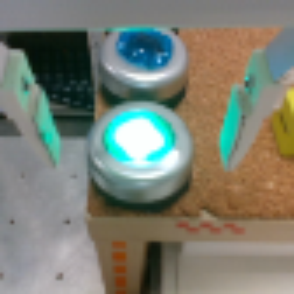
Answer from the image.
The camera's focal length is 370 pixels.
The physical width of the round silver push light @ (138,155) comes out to 6.2 centimetres.
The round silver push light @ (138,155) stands 4.0 centimetres high.
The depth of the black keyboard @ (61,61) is 199.8 centimetres.
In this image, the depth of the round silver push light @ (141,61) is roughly 26.3 centimetres.
